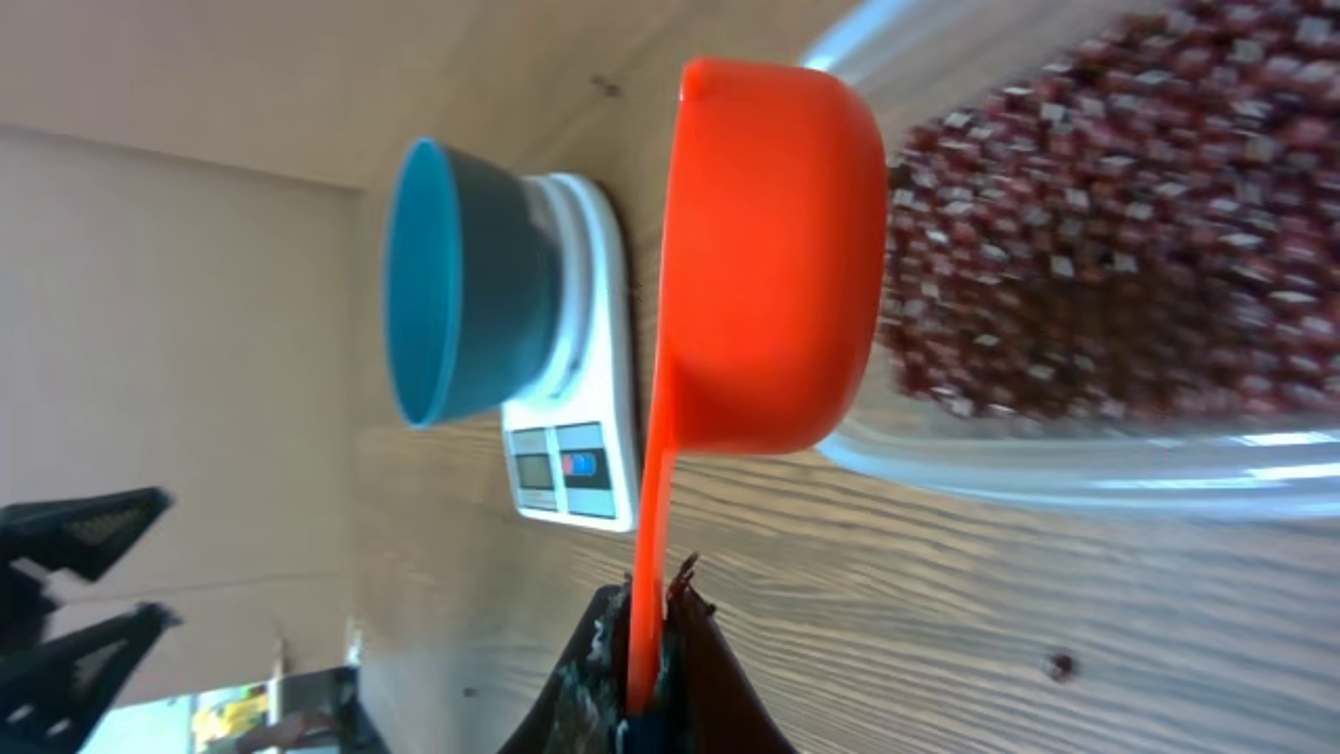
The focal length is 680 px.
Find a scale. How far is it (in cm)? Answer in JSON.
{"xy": [570, 430], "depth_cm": 41.0}
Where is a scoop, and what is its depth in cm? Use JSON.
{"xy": [779, 189], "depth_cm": 8.9}
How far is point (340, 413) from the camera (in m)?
1.093
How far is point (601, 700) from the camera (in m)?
0.063
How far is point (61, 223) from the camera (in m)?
0.875
